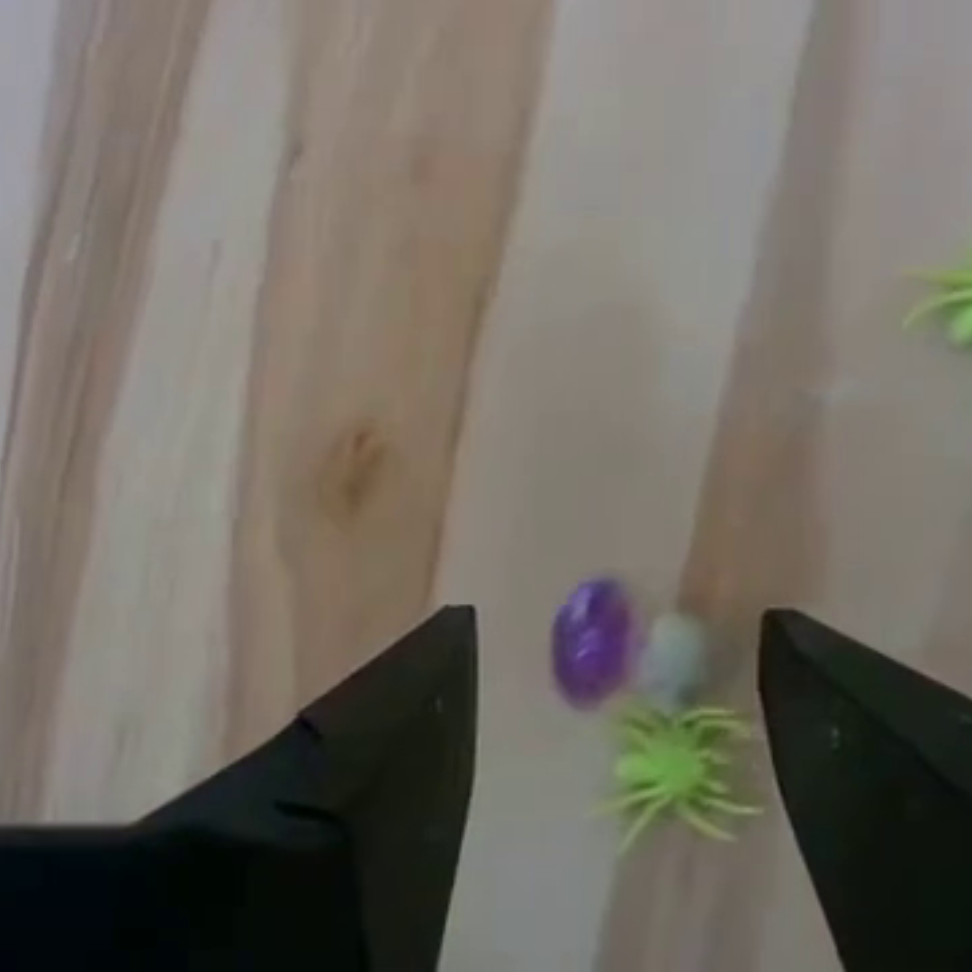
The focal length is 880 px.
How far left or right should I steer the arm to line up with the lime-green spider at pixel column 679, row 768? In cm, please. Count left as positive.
-1.6
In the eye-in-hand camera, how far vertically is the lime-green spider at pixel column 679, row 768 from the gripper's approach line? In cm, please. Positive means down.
5.1
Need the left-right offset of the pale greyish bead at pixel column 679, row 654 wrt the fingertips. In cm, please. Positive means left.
-1.5
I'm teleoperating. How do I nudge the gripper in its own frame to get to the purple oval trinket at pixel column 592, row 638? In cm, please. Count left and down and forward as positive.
[0.1, 2.6, 4.9]
